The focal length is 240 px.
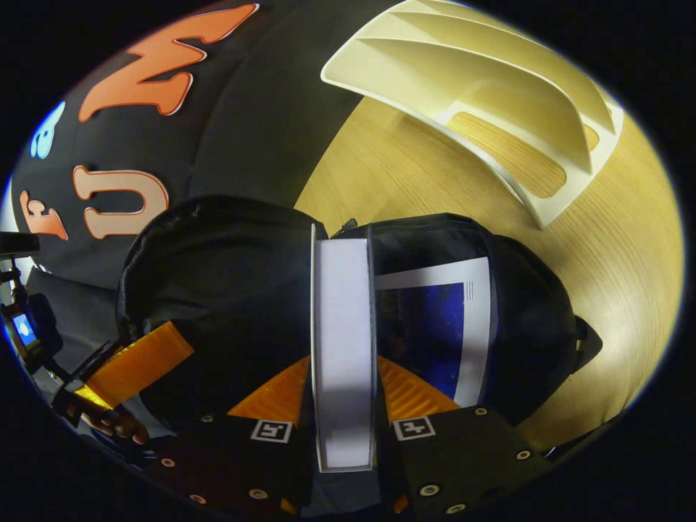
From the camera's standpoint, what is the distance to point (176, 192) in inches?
18.25

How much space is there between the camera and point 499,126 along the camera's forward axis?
0.590 feet

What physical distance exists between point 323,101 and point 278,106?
0.348 ft

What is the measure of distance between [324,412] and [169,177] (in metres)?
0.627

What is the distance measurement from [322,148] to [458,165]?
428mm

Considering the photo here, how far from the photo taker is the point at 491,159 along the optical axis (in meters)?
0.098

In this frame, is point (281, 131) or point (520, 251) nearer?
point (520, 251)

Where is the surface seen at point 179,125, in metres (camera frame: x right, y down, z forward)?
(-0.351, -0.335, 0.310)

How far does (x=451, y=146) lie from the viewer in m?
0.246

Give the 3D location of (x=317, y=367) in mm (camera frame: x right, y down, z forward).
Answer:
(-15, 61, 106)

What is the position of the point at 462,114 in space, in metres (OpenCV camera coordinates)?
(0.154, -0.221, 0.220)

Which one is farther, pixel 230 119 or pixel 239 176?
pixel 239 176

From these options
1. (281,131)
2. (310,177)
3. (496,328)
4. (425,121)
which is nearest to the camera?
(425,121)

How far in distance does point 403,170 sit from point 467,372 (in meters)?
0.309

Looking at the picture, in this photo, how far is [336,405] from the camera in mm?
98

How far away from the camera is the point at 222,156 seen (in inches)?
17.61

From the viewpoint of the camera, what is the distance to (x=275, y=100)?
0.368m

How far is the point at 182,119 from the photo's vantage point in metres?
0.301

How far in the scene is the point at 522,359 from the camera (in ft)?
0.412

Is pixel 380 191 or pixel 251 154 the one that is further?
pixel 251 154

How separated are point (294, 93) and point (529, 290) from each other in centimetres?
55.4

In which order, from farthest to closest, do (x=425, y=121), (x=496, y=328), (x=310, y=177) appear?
1. (x=310, y=177)
2. (x=496, y=328)
3. (x=425, y=121)

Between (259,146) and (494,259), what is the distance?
549 mm
